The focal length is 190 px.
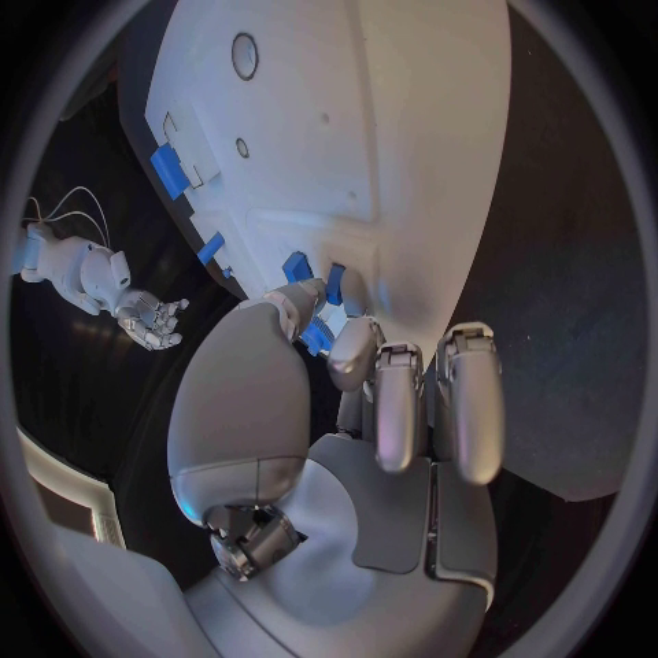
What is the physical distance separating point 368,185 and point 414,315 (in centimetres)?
7.9

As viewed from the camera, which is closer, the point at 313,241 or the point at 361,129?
the point at 361,129

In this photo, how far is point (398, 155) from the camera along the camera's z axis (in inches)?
2.44

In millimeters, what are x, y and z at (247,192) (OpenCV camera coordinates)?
(-68, -88, 124)

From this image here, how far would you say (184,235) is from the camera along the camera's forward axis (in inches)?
18.20

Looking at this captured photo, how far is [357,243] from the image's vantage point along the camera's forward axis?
4.14 inches

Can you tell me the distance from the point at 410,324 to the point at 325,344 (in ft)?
0.42

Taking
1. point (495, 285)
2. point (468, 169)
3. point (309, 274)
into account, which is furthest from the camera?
point (309, 274)

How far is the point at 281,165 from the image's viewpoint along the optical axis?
0.09m

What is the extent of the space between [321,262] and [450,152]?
3.92 inches

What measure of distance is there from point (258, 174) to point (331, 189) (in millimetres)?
60

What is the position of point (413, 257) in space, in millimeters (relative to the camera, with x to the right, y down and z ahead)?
(45, -32, 93)

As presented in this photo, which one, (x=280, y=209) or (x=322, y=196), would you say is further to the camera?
(x=280, y=209)

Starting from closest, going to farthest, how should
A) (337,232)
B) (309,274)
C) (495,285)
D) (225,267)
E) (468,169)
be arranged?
(468,169), (495,285), (337,232), (309,274), (225,267)

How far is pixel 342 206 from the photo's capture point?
0.09m

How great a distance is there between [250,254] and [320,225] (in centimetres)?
14.9

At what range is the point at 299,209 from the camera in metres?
0.11

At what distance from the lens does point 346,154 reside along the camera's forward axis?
68 mm

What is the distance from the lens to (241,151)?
95 mm

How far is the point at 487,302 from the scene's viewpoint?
8.3cm

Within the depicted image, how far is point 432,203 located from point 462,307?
0.06 m

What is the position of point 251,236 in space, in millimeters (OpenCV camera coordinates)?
(-92, -85, 190)
